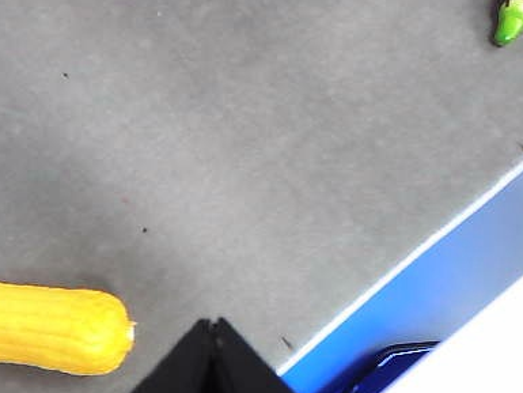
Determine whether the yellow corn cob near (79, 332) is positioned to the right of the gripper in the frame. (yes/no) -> No.
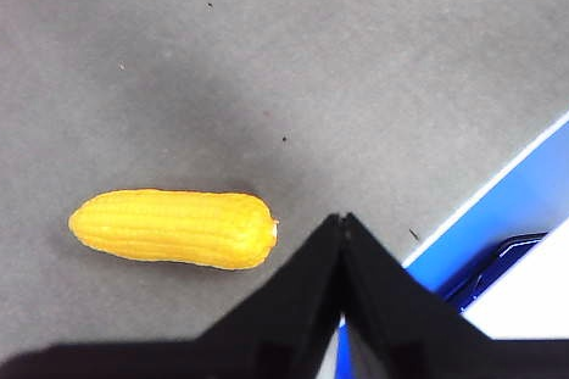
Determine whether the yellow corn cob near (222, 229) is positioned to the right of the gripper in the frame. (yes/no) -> No.
